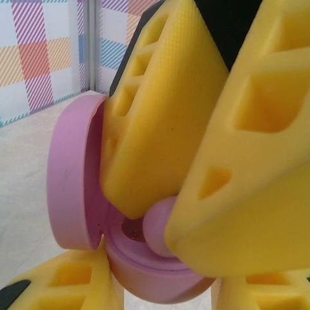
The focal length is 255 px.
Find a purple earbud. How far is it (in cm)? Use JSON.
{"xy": [157, 226], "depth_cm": 6.1}
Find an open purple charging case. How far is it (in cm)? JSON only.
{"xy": [73, 187], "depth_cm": 5.2}
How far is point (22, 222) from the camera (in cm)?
40.3
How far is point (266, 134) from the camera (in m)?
0.035
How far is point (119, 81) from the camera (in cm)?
8.1
